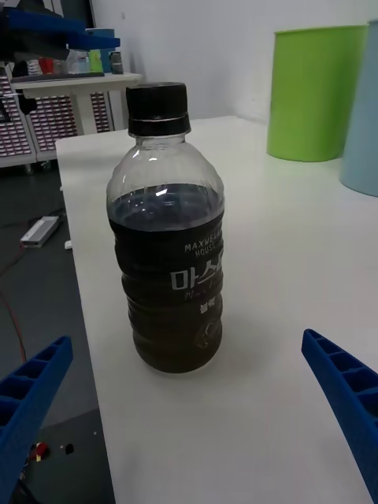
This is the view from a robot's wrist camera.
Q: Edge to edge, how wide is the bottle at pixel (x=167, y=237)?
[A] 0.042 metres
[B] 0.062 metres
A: [B] 0.062 metres
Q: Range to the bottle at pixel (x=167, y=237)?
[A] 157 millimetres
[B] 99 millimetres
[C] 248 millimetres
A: [A] 157 millimetres
